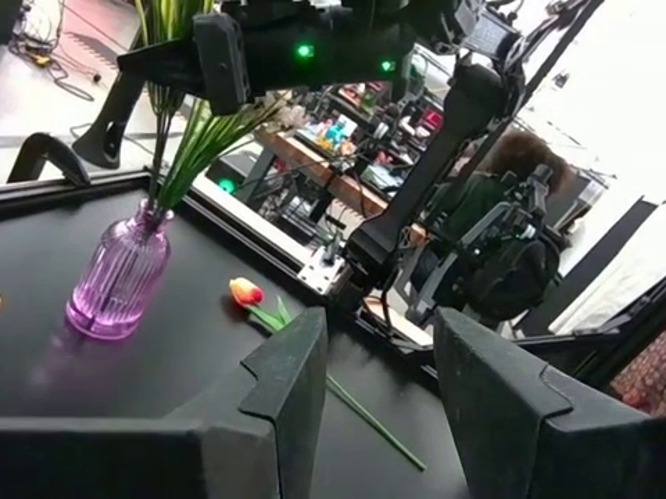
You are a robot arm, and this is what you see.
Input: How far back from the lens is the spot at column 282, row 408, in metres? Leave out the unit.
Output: 0.061
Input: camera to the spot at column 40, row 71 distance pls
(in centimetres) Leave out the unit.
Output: 340.3
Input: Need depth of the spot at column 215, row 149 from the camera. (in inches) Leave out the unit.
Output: 14.0
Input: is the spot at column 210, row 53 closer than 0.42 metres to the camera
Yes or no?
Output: Yes.
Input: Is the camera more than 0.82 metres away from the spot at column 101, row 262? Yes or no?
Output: No.
